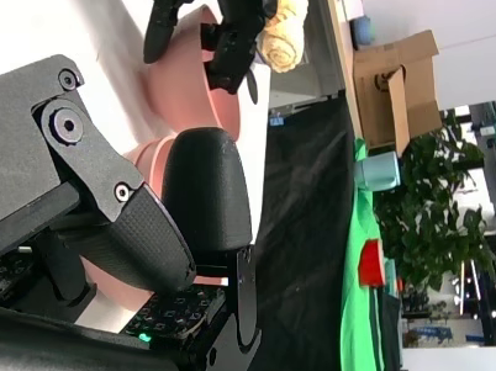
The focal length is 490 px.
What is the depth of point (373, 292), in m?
1.046
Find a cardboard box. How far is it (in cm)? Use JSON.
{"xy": [394, 74], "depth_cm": 165.0}
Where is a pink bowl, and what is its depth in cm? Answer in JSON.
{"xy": [180, 95], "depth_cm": 38.3}
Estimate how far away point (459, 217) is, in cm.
329.6
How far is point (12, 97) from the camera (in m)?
0.078
